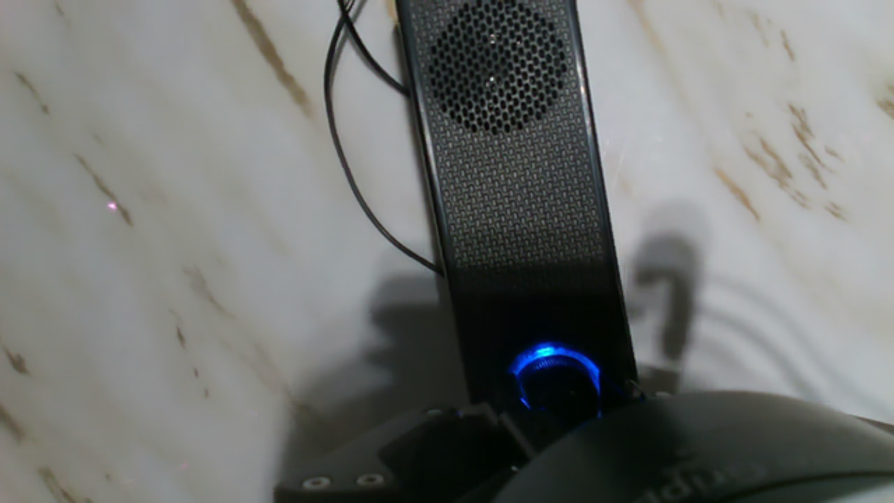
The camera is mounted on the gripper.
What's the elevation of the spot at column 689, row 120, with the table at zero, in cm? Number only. 0.0
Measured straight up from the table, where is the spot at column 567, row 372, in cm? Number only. 6.0
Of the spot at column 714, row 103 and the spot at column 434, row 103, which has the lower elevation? spot at column 714, row 103
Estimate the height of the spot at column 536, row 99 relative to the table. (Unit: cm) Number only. 5.9
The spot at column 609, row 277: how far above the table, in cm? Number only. 5.8
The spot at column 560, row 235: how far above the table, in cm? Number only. 5.8
